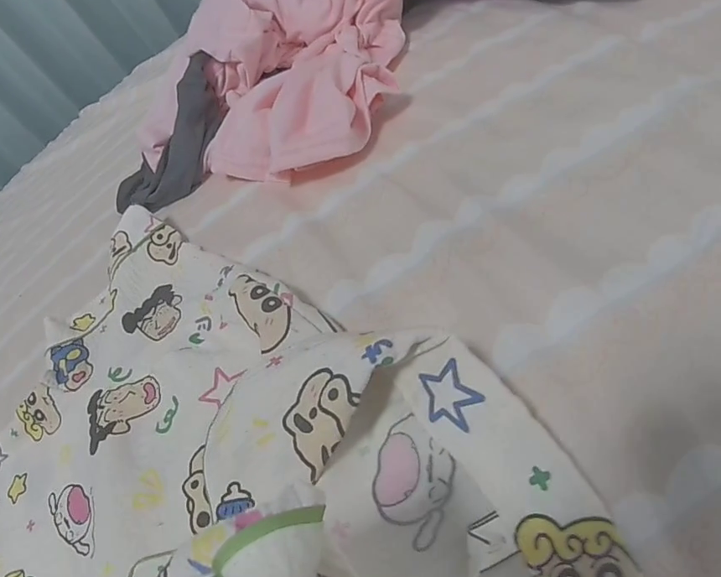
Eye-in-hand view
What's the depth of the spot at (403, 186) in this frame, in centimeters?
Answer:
It's 26.1cm away.
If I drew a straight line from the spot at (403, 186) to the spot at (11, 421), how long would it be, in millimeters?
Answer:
Around 349mm, point to point.
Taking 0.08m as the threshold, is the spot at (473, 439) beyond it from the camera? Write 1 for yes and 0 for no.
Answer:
1
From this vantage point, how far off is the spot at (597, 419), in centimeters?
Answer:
14.5cm from the camera.
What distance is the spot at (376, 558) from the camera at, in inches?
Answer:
5.4in or so.
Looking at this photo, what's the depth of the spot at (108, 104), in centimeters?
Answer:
The camera is 82.9cm from the spot at (108, 104).
